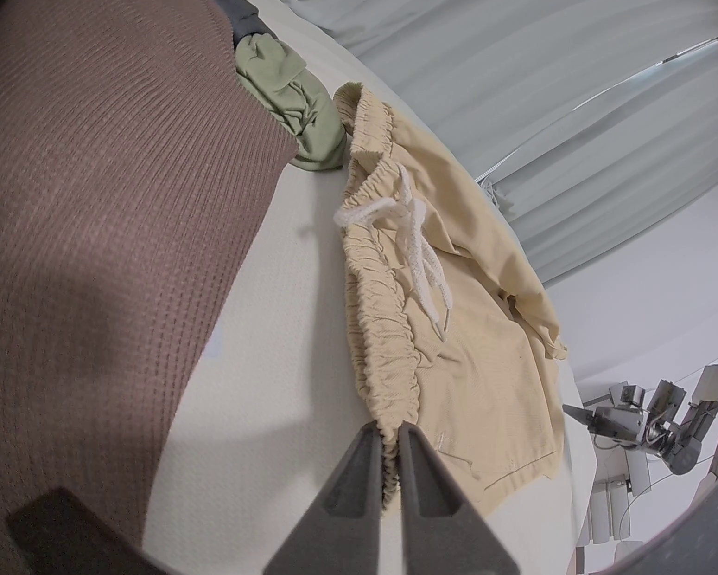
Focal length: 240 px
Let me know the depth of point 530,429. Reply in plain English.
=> Point 530,429 is at a depth of 6.6 in.
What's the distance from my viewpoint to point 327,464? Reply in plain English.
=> From the viewpoint of this photo, point 327,464 is 3.1 in away.
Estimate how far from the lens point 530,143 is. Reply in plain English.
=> Relative to the camera, point 530,143 sits at a depth of 37.2 in.
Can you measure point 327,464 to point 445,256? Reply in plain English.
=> Going straight from point 327,464 to point 445,256 covers 6.4 in.
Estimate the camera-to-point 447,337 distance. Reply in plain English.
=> Point 447,337 sits 6.2 in from the camera.
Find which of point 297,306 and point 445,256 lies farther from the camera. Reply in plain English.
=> Of point 297,306 and point 445,256, the one farther from the camera is point 445,256.
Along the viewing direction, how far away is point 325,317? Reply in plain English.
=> Point 325,317 has a depth from the camera of 4.5 in.
